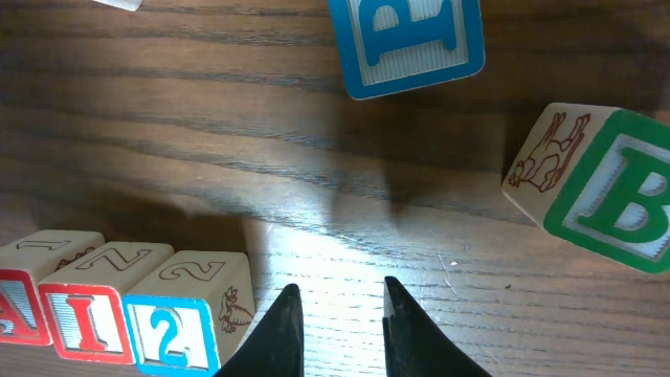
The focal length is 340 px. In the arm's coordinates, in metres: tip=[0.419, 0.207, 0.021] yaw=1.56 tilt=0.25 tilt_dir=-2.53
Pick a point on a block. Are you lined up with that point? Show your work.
Block: at (584, 182)
Where the gripper would land: (343, 266)
Offset right in the image ~ 0.058 m
Offset up in the image ~ 0.040 m
Image right, in the arm's axes = (cos(yaw), sin(yaw)) = (cos(1.56), sin(1.56)) = (0.011, 1.000)
Image up, in the arm's axes = (-sin(yaw), cos(yaw)) = (-1.000, 0.011)
Move = offset right * image right + offset up * image up = 0.058 * (0.011, 1.000) + 0.040 * (-1.000, 0.011) = (-0.039, 0.058) m
Goal = tip + move = (0.419, 0.207) + (-0.039, 0.058) = (0.380, 0.265) m
Length of the move = sqrt((-0.039)**2 + 0.058**2) = 0.070 m
Lined up (within 0.02 m)? 0.070 >= 0.02, so no
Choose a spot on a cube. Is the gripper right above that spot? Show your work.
Cube: at (190, 304)
Where the gripper would land: (343, 266)
Offset right in the image ~ -0.042 m
Offset up in the image ~ -0.001 m
Image right, in the arm's axes = (cos(yaw), sin(yaw)) = (cos(1.56), sin(1.56)) = (0.011, 1.000)
Image up, in the arm's axes = (-sin(yaw), cos(yaw)) = (-1.000, 0.011)
Move = offset right * image right + offset up * image up = -0.042 * (0.011, 1.000) + (-0.001) * (-1.000, 0.011) = (0.001, -0.042) m
Goal = tip + move = (0.419, 0.207) + (0.001, -0.042) = (0.420, 0.165) m
Length of the move = sqrt(0.001**2 + (-0.042)**2) = 0.042 m
Lined up (within 0.02 m)? 0.042 >= 0.02, so no
